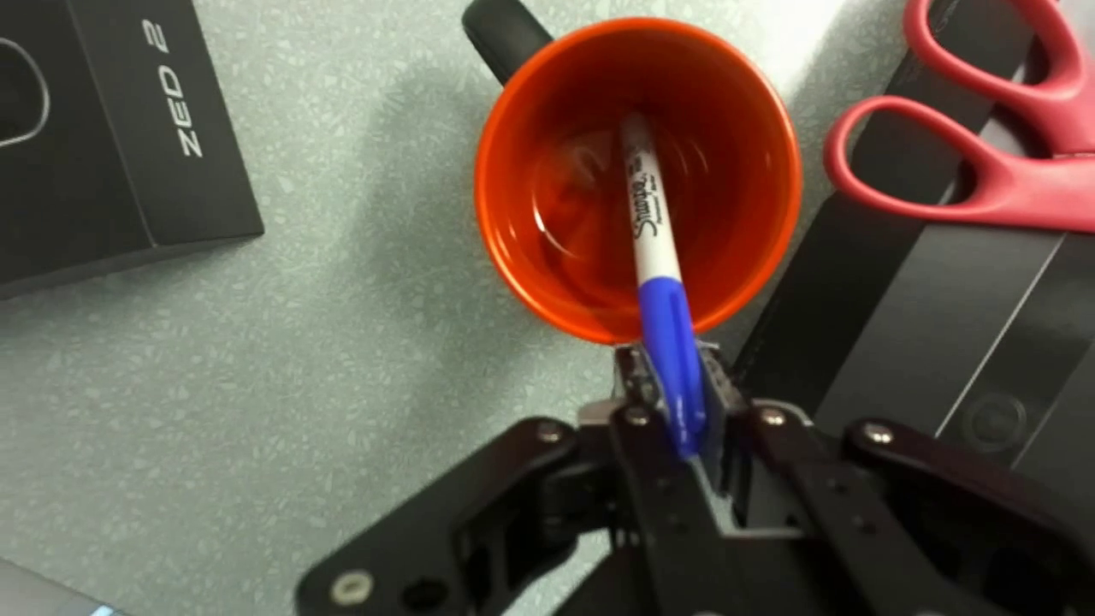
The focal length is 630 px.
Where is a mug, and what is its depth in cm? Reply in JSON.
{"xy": [644, 65], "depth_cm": 18.4}
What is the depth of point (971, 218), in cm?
17.4
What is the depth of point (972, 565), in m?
0.102
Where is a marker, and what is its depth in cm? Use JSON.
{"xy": [663, 302], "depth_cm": 16.6}
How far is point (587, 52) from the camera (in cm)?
17.2
